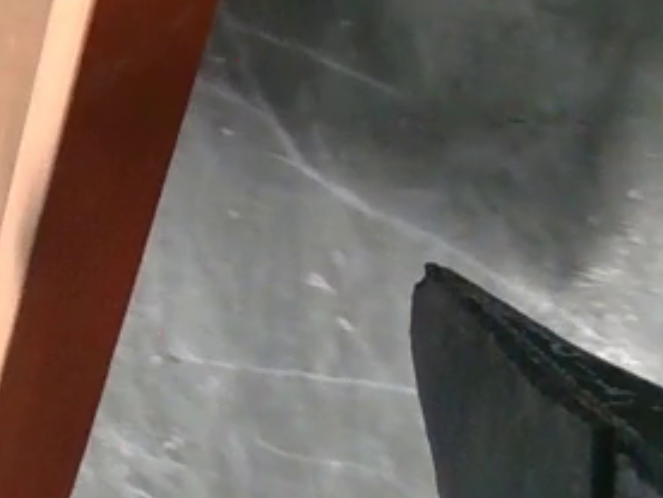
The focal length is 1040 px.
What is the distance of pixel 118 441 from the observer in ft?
1.119

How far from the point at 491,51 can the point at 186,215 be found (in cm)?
10.9

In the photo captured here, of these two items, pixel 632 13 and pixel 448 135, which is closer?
pixel 632 13

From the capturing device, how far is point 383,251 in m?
0.264

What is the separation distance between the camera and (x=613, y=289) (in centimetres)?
23.0

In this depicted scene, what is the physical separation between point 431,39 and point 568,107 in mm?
36

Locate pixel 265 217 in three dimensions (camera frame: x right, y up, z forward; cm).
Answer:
(-1.9, 0.9, 28.5)

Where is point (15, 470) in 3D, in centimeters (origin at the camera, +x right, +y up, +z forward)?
(-5.5, -3.8, 17.9)

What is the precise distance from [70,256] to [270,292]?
13.5cm

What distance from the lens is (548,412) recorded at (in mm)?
99

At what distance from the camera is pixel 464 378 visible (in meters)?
0.126

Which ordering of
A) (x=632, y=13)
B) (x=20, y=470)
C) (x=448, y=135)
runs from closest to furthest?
1. (x=20, y=470)
2. (x=632, y=13)
3. (x=448, y=135)

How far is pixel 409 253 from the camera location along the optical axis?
25.9 cm

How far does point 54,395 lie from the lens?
0.566 ft

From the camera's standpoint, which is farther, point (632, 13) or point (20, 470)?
point (632, 13)

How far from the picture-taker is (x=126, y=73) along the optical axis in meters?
0.142

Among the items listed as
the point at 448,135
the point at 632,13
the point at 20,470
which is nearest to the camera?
the point at 20,470

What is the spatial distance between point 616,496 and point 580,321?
0.152m

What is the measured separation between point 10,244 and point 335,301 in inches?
5.07

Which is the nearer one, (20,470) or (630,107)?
(20,470)

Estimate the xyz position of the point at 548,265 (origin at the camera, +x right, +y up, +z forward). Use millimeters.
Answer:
(46, -3, 238)

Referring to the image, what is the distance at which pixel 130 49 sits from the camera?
140 mm

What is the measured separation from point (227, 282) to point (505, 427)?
19.3cm
